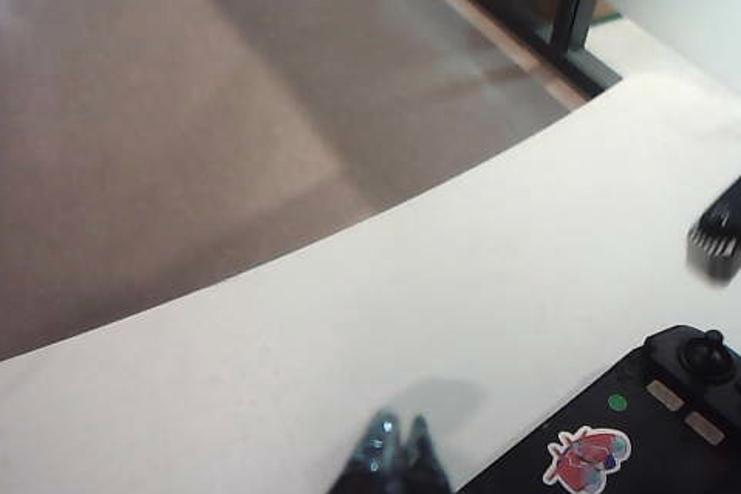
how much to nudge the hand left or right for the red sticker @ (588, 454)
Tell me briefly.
About 0.068 meters to the right, I think.
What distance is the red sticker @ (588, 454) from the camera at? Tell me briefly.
Looks like 0.361 meters.
